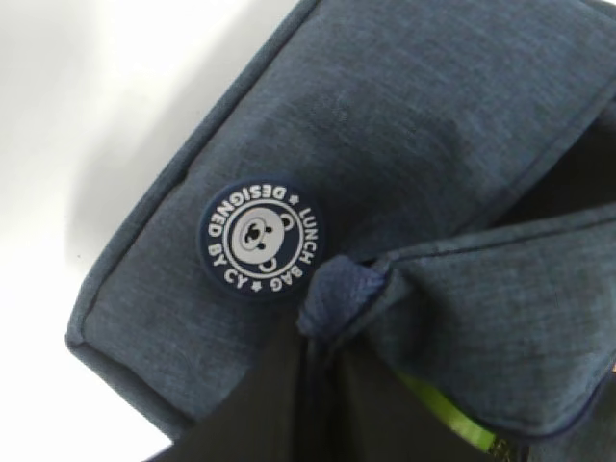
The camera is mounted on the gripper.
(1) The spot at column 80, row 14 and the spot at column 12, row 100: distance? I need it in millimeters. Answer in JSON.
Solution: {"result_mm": 46}
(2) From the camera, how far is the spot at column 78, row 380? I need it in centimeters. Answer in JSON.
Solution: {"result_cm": 19.6}
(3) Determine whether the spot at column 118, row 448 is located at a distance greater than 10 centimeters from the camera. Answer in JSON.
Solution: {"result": true}
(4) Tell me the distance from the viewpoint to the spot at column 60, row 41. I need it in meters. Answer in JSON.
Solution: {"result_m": 0.200}
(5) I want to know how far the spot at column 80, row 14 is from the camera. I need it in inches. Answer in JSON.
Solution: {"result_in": 8.0}
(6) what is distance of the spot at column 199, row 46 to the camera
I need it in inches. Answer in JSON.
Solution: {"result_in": 8.8}
